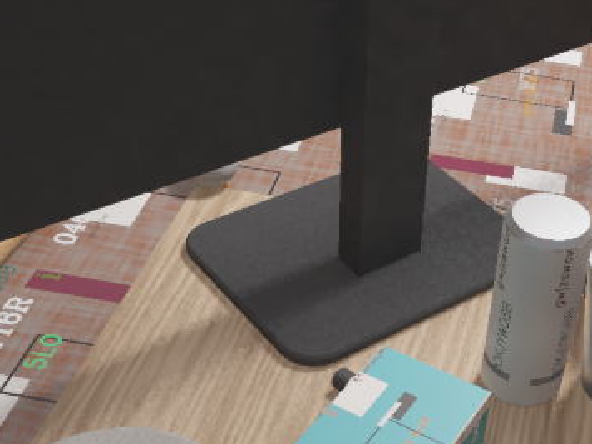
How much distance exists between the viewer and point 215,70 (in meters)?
0.613

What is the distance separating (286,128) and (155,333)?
16.3 centimetres

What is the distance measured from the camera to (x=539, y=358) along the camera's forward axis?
61.5 cm

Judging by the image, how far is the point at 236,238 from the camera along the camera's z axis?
2.532 feet

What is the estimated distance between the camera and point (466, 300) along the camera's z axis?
0.727 metres

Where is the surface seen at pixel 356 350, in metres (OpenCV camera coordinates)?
(0.040, 0.084, 0.685)

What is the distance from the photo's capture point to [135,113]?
1.966 feet

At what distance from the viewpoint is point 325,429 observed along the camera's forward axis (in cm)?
53.2

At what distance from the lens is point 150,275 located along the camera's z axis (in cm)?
75.5

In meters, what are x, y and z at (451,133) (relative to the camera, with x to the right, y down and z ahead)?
(0.134, -0.076, 0.907)

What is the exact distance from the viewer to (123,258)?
0.771 m

